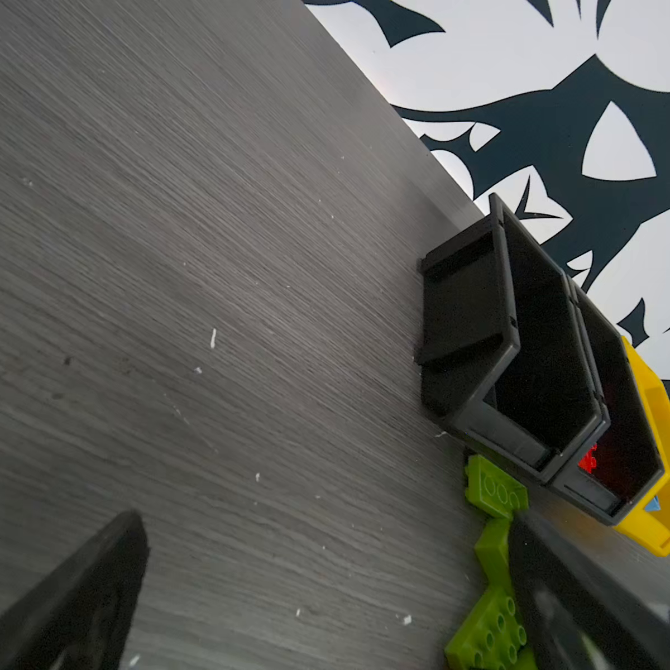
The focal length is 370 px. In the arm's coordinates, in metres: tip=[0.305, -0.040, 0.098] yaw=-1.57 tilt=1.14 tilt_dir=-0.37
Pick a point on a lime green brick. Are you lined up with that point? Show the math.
Lime green brick: at (496, 492)
Where the gripper would land if it went straight down: (185, 547)
Error right in the image ~ 0.225 m
Error up in the image ~ 0.037 m
Image right, in the arm's axes = (cos(yaw), sin(yaw)) = (cos(-1.57), sin(-1.57)) = (0.001, -1.000)
Image up, in the arm's axes = (-sin(yaw), cos(yaw)) = (1.000, 0.001)
Move = error right * image right + error up * image up = 0.225 * (0.001, -1.000) + 0.037 * (1.000, 0.001) = (0.037, -0.225) m
Goal = tip + move = (0.305, -0.040) + (0.037, -0.225) = (0.342, -0.265) m
Length of the move = sqrt(0.037**2 + (-0.225)**2) = 0.228 m
Lined up (within 0.02 m)? 0.228 >= 0.02, so no
